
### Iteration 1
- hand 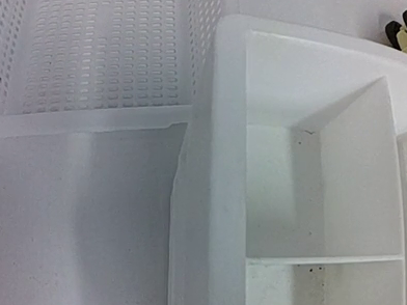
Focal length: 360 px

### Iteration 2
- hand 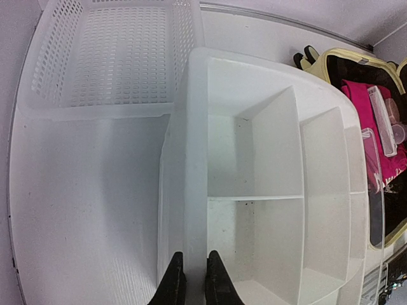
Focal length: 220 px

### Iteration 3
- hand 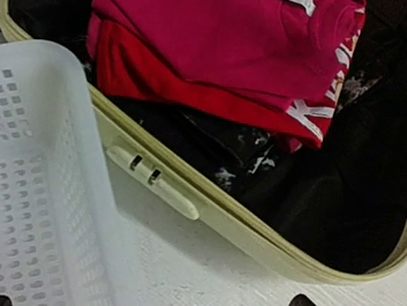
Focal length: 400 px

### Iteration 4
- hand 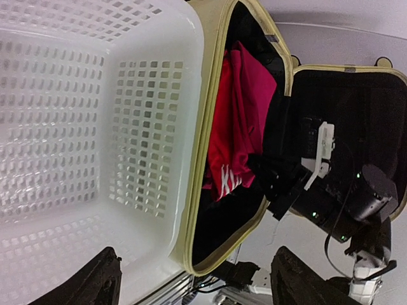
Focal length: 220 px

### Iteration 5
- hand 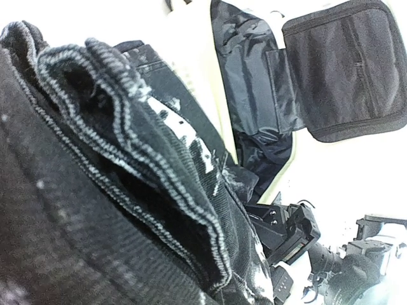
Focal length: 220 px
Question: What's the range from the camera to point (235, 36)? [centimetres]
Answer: Roughly 48.7 centimetres.

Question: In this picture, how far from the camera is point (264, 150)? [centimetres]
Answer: Close to 57.0 centimetres.

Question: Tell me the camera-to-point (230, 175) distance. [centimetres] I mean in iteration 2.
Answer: Approximately 16.1 centimetres.

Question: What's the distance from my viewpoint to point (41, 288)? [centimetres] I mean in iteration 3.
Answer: Close to 29.3 centimetres.

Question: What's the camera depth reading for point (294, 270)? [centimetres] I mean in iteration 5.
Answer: 19.5 centimetres from the camera.

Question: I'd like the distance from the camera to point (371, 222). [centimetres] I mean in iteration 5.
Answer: Looks like 41.8 centimetres.

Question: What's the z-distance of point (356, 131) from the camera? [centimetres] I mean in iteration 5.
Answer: 52.9 centimetres from the camera.

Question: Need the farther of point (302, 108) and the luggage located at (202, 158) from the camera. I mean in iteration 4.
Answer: Point (302, 108) is the farther one.

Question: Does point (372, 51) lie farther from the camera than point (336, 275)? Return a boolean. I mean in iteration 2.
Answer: true

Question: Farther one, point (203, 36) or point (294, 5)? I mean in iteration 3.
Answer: Point (294, 5), by depth.

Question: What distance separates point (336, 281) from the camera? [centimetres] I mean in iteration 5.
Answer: 17.5 centimetres, roughly.

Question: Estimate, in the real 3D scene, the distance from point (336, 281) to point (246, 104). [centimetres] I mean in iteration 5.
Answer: The distance is about 45.7 centimetres.

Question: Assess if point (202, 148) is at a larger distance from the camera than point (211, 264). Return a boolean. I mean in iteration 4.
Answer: false

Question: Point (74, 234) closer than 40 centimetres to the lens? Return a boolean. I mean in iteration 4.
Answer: true

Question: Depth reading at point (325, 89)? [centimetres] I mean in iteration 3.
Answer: It's 32.0 centimetres away.

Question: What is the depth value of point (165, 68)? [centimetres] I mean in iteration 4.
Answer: I'd say 19.9 centimetres.

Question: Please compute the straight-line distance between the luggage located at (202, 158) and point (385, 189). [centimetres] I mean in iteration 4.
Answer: 23.1 centimetres

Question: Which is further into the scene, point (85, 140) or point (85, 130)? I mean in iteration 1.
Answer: I'd go with point (85, 140).

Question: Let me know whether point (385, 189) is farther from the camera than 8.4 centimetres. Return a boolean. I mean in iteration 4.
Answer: true

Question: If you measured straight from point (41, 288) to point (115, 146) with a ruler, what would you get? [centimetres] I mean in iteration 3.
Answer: About 14.1 centimetres apart.

